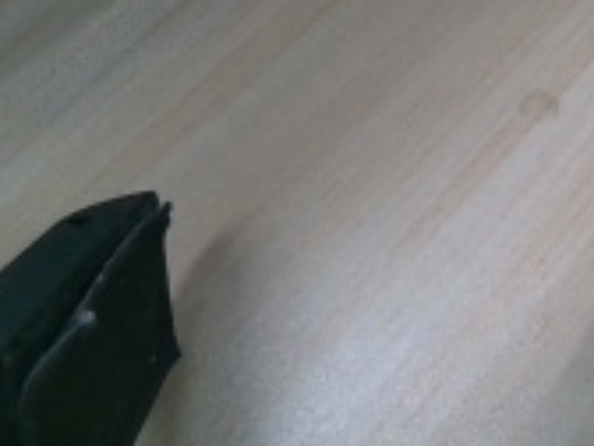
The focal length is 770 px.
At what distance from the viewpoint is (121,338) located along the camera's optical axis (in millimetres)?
80

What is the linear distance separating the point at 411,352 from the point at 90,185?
0.05 meters

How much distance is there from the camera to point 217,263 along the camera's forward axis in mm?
111

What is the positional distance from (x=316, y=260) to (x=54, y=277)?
4.4 centimetres

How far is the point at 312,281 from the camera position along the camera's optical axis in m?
0.11

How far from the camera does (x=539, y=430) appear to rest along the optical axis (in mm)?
96

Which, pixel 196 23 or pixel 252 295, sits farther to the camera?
pixel 196 23

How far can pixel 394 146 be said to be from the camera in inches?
4.60

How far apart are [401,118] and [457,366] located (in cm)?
4.0

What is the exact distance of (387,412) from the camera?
0.326 ft

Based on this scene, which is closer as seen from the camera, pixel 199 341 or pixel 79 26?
pixel 199 341

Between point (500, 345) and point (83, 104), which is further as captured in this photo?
point (83, 104)

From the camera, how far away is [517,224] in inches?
4.29

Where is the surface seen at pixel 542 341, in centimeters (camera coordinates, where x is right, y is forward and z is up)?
(3.3, 10.1, -1.6)

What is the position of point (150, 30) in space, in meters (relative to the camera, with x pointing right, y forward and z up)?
(-0.024, 0.131, 0.032)

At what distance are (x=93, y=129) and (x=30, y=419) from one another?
66 millimetres

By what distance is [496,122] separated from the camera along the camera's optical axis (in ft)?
0.38

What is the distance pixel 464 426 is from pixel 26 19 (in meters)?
0.10

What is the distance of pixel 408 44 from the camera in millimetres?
125

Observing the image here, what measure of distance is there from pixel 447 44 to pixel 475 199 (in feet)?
0.10

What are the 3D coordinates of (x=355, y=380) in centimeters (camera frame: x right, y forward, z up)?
(0.8, 10.2, -2.1)
